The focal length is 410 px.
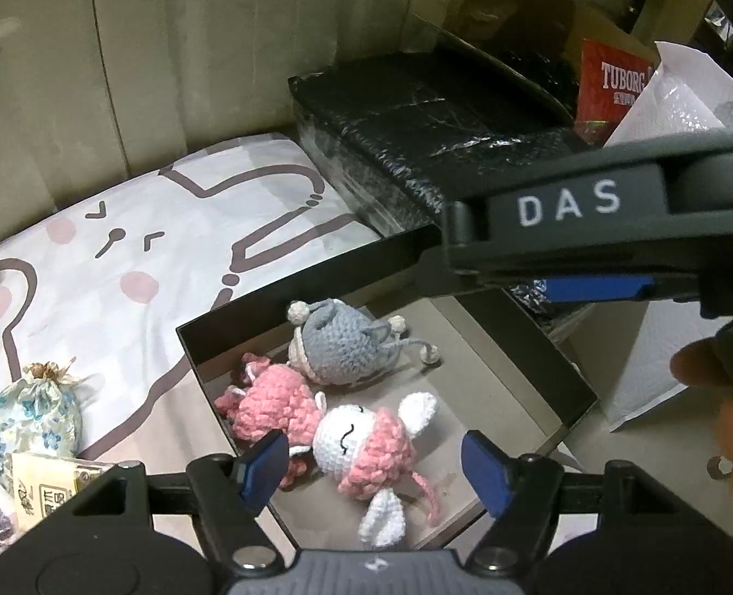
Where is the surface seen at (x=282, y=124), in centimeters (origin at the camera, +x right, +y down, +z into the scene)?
(-10.6, -22.2, 48.4)

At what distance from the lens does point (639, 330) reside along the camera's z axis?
0.445 metres

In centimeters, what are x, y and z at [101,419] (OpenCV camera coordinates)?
(-18.4, 7.8, 23.2)

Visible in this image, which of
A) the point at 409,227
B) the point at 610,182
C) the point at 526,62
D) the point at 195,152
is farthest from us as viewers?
the point at 526,62

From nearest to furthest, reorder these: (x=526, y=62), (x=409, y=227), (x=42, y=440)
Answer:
(x=42, y=440)
(x=409, y=227)
(x=526, y=62)

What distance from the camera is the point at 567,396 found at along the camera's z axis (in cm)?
26.4

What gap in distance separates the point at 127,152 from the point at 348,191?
0.256 metres

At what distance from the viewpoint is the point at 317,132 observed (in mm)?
387

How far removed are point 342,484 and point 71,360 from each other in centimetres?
22.5

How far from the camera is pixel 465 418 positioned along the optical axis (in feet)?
0.942

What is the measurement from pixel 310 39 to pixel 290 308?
14.12 inches

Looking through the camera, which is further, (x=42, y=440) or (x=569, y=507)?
(x=42, y=440)

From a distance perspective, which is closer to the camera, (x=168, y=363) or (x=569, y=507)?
(x=569, y=507)

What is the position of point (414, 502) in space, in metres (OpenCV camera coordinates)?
(0.031, 0.132, 0.242)

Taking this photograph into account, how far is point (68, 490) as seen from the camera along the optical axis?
0.195 m

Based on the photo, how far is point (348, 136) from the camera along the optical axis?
1.147ft

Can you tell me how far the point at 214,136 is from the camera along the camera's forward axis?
45.3 centimetres

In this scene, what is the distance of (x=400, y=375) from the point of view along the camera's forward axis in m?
0.298

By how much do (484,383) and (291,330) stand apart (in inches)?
6.03

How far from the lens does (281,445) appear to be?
0.116m

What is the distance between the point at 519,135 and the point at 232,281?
0.324m

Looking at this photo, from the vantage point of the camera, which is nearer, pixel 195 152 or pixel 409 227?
pixel 409 227

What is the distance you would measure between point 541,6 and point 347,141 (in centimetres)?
45.3
